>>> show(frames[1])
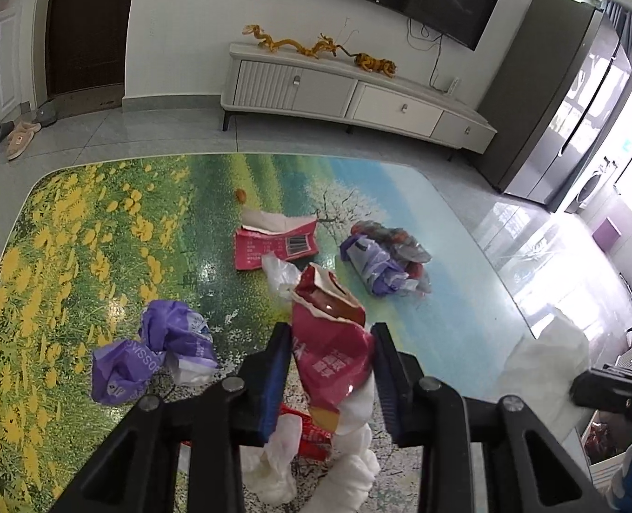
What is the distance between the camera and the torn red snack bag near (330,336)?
102 mm
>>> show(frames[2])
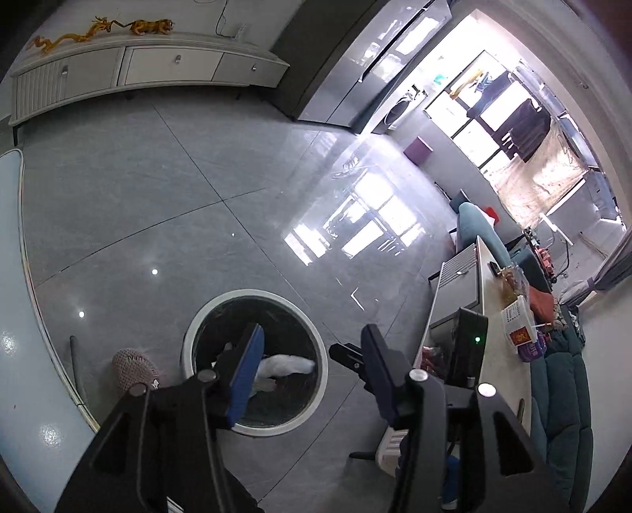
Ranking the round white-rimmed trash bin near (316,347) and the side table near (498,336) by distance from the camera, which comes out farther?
the side table
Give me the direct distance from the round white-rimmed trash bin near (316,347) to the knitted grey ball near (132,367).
392 mm
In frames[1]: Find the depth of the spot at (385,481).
145 mm
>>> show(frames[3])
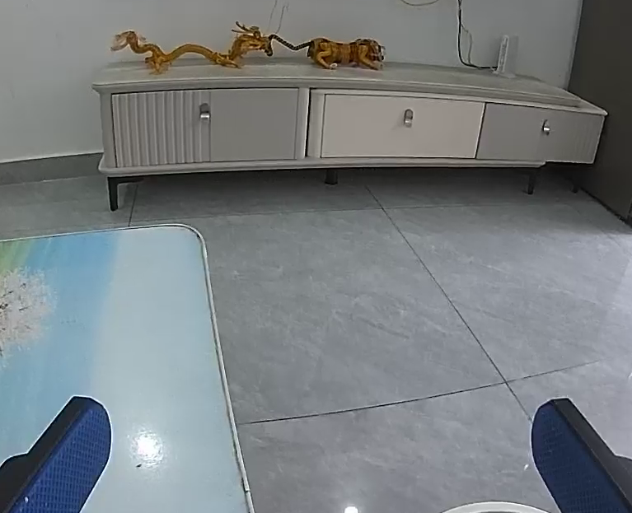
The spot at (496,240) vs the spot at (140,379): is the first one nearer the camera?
no
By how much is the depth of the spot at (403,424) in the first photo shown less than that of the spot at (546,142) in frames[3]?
1662 mm
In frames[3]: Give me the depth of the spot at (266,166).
1547 mm
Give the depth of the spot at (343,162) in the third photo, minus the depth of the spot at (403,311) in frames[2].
528 mm
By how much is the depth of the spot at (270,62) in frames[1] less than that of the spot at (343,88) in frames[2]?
453 mm
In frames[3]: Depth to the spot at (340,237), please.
1444 mm
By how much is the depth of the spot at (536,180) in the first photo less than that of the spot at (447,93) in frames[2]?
829 mm
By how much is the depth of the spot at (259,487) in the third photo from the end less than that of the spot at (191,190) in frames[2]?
656 mm
